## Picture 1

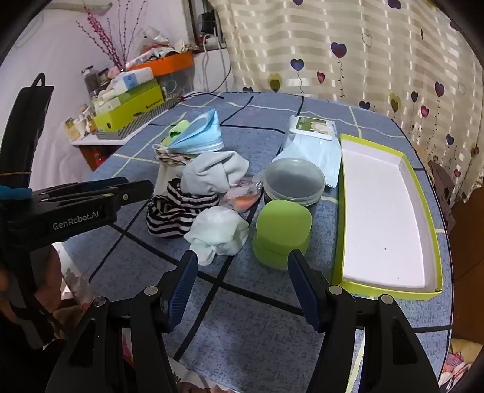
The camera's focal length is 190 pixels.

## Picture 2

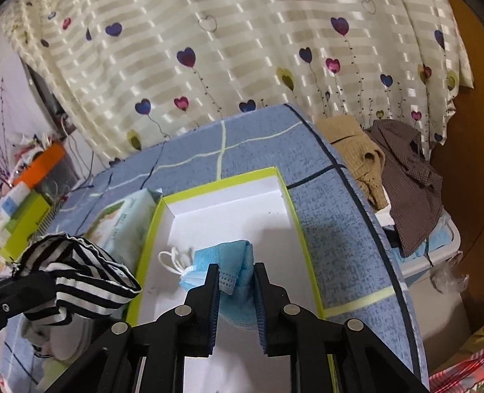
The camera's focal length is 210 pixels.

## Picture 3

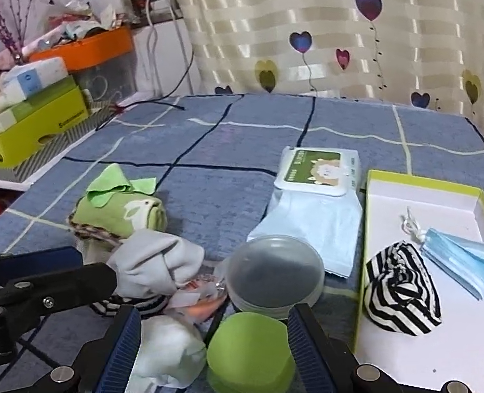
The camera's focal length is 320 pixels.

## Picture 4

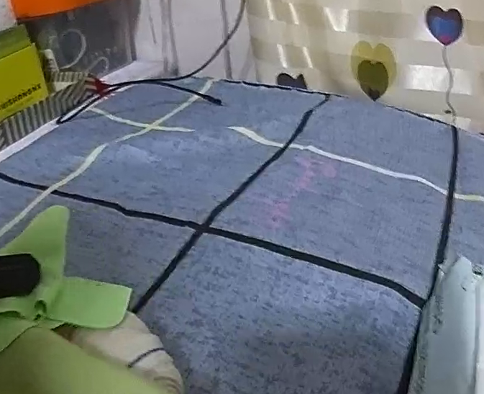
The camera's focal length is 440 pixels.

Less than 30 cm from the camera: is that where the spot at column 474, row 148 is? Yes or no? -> no
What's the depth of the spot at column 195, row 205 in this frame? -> 34.8 cm
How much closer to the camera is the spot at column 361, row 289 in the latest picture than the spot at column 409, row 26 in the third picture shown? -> 25.9 cm
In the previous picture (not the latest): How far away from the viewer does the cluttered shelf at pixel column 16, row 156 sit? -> 56.3 cm
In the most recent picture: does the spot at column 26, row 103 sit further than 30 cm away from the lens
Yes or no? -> yes
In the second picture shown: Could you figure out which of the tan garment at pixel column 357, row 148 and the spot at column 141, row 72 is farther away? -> the spot at column 141, row 72
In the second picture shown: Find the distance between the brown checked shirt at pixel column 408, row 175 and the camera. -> 45.4 cm
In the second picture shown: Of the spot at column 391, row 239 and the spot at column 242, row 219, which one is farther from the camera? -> the spot at column 391, row 239
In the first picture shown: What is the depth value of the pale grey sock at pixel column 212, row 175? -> 20.3 cm
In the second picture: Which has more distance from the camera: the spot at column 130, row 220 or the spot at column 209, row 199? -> the spot at column 209, row 199
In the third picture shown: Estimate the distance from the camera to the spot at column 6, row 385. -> 19.4 cm
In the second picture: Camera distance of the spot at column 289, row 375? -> 10.3 cm
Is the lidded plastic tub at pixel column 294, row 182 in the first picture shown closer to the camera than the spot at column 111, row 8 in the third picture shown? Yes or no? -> yes
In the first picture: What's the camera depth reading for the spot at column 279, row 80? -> 55.0 cm
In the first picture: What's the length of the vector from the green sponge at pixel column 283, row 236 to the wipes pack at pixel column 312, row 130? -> 17.0 cm
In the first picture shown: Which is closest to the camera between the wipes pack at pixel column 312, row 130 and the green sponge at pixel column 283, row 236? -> the green sponge
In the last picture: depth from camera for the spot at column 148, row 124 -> 49.2 cm
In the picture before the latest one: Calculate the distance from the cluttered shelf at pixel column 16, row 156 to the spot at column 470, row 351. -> 80.2 cm
